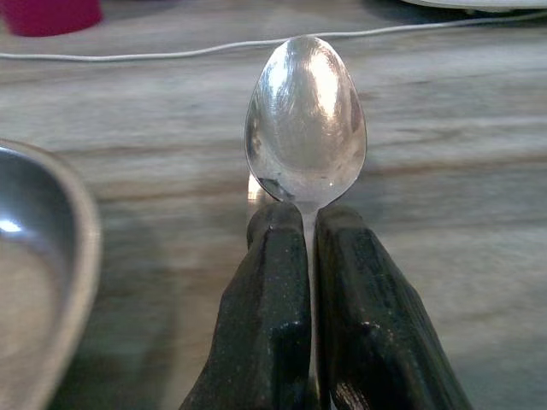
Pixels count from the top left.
From where the picture was taken, the steel bowl at [34, 256] is about 4.3 inches away.
The Euclidean distance from the steel bowl at [34, 256] to the spoon at [305, 120] measures 4.0 inches.
The depth of the spoon at [305, 120] is 4.9 inches.
In the real scene, pixel [512, 124] and pixel [46, 98] are separated by 10.7 inches, point to point.
